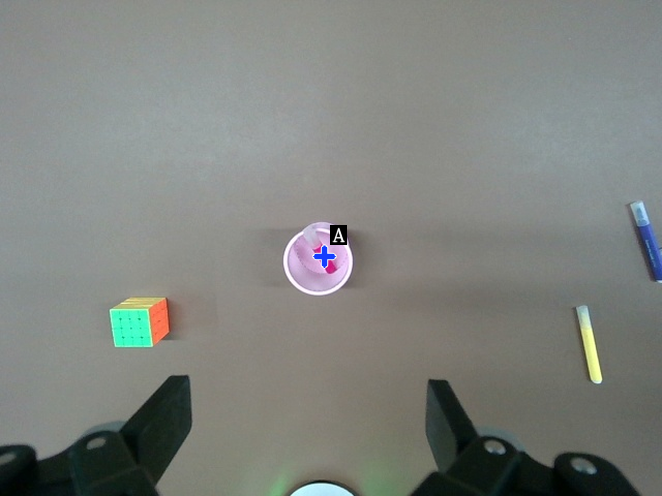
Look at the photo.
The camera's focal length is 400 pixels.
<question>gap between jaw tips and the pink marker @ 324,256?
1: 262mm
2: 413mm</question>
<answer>2</answer>
